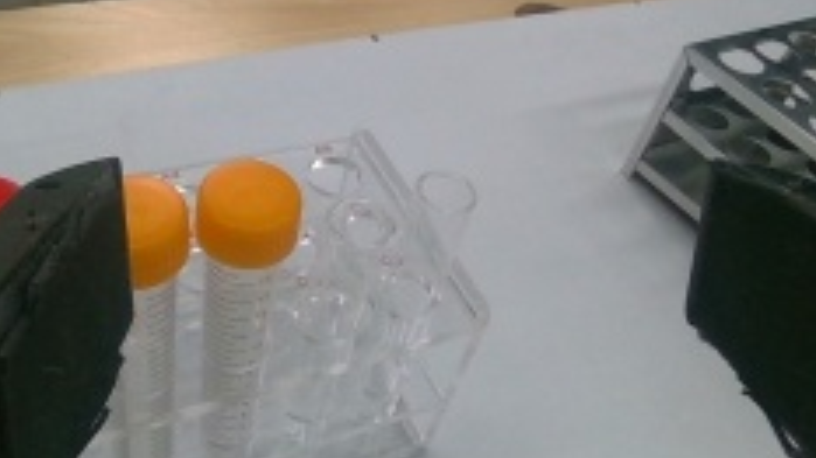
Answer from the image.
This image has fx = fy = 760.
If the orange cap near [246, 225] were nudged away from the picture's centre line, which way would it travel, right or left? left
To tow the orange cap near [246, 225] toward the nearer side edge of the picture, do you pull it right? no
